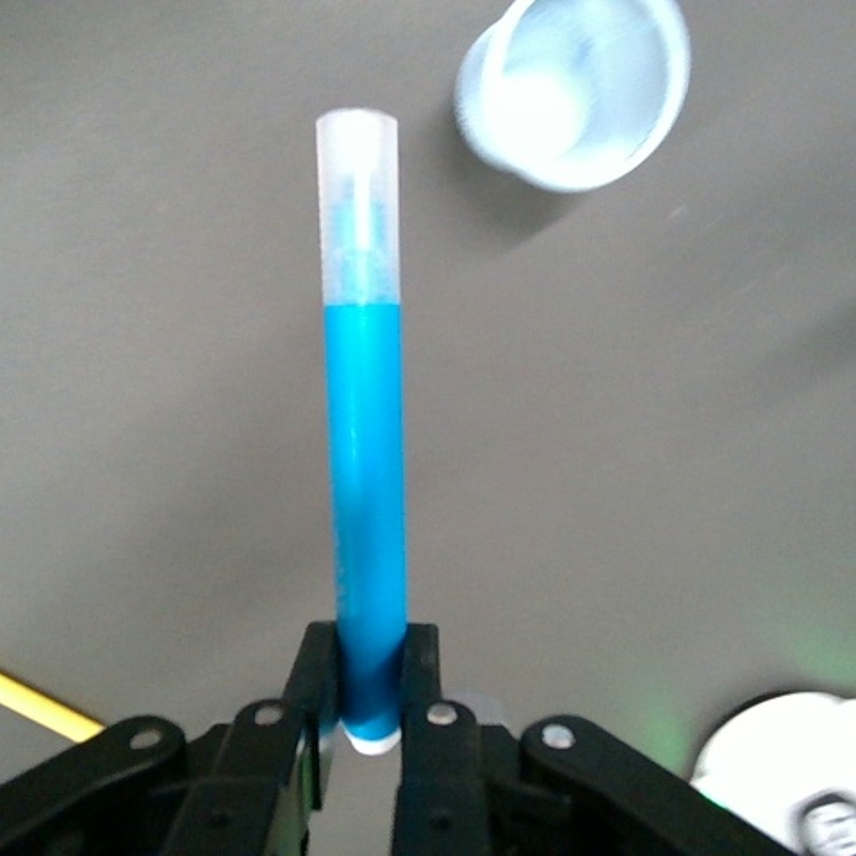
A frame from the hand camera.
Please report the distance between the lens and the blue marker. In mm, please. 136 millimeters
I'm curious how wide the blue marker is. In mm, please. 15 millimeters
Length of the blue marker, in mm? 130 millimeters
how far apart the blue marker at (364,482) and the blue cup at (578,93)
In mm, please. 339 millimeters
